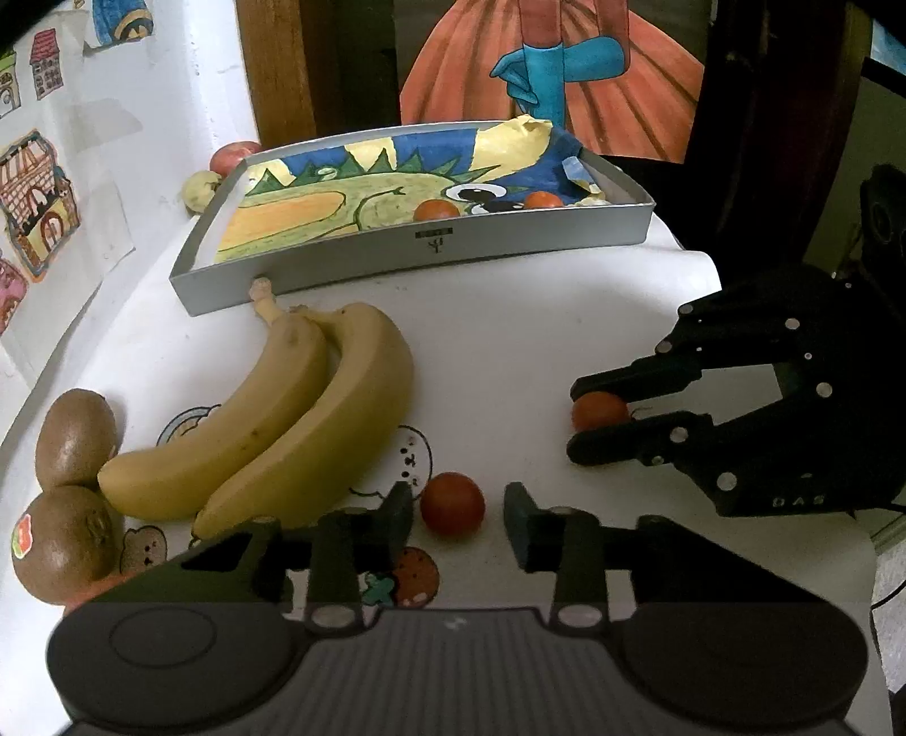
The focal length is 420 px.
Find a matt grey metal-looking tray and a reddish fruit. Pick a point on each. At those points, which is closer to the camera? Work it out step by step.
Matt grey metal-looking tray: pixel (325, 180), depth ≈ 38.3 cm
Reddish fruit: pixel (451, 496), depth ≈ 15.1 cm
Comparison: 15.1 < 38.3
Answer: reddish fruit
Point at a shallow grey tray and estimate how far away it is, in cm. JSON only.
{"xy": [621, 223], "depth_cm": 27.1}
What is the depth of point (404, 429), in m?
0.19
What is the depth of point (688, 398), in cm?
20.3
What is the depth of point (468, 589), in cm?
14.6
